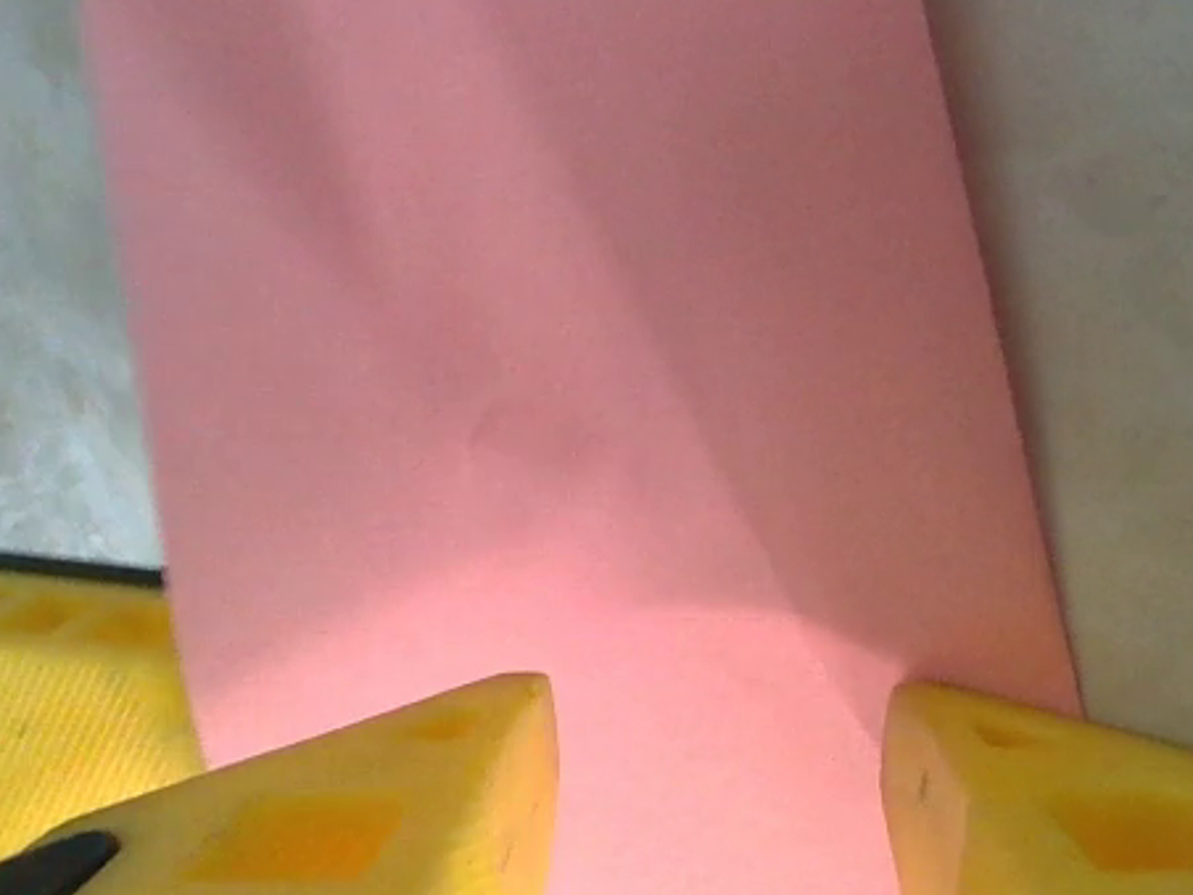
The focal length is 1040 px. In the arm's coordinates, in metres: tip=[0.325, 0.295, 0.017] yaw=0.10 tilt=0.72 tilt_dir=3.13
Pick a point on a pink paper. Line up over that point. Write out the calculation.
Pink paper: at (566, 336)
Where the gripper would land: (796, 683)
Gap right in the picture ≈ -0.029 m
Gap up in the picture ≈ 0.029 m
Picture right, in the arm's axes = (cos(yaw), sin(yaw)) = (cos(0.10), sin(0.10)) = (0.995, 0.100)
Picture up, in the arm's axes = (-sin(yaw), cos(yaw)) = (-0.100, 0.995)
Move = gap right × picture right + gap up × picture up = -0.029 × (0.995, 0.100) + 0.029 × (-0.100, 0.995) = (-0.032, 0.026) m
Goal = tip + move = (0.325, 0.295) + (-0.032, 0.026) = (0.293, 0.321) m
Distance to move = √((-0.032)² + 0.026²) = 0.041 m
Lined up before the move (within 0.02 m)? 0.041 ≥ 0.02, so no
